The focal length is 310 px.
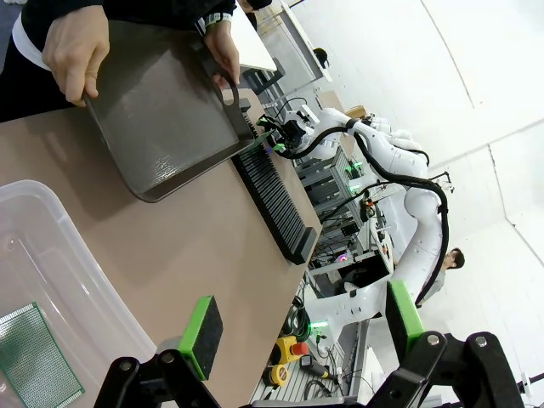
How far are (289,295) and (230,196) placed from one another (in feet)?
0.98

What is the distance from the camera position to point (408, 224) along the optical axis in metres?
2.52

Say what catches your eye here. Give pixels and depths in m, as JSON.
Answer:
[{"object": "rack", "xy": [272, 200], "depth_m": 0.848}, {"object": "box", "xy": [77, 281], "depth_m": 0.274}, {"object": "tray", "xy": [162, 111], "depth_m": 0.499}]

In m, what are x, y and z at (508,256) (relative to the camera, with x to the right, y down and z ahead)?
(3.148, 0.635, 3.212)

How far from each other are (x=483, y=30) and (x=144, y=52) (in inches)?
172.18

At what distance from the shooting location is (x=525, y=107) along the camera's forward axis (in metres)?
3.06

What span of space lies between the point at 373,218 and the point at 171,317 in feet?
8.31

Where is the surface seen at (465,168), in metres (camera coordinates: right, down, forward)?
(2.736, -0.562, 3.749)

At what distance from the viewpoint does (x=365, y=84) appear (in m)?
3.75

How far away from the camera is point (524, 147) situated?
3284 mm

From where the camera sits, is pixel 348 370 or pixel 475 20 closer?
pixel 348 370

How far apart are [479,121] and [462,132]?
0.30 meters

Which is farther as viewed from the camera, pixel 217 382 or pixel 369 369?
pixel 369 369

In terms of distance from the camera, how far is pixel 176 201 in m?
0.55

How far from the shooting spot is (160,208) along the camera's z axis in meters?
0.51

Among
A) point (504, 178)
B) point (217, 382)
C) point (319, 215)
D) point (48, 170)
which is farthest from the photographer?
point (504, 178)

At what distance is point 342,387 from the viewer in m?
1.12

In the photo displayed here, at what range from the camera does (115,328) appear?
285mm
